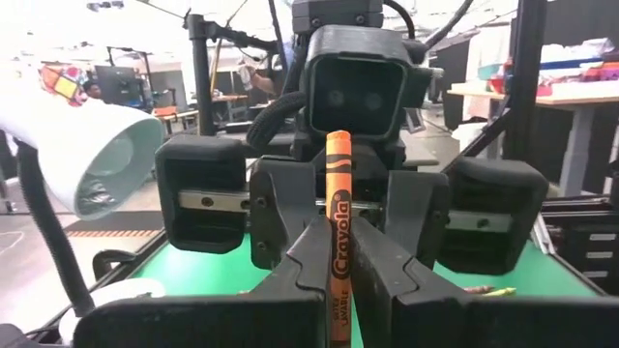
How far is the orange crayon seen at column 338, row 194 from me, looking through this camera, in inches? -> 4.0 inches
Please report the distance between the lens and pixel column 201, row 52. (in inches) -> 39.6 inches
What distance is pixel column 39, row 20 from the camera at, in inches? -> 167.6 inches
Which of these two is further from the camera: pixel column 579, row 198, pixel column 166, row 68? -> pixel column 166, row 68
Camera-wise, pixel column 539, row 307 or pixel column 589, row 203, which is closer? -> pixel column 539, row 307
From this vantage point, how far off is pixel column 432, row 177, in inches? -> 5.5 inches
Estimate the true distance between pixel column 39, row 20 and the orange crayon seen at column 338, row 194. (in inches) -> 236.0 inches
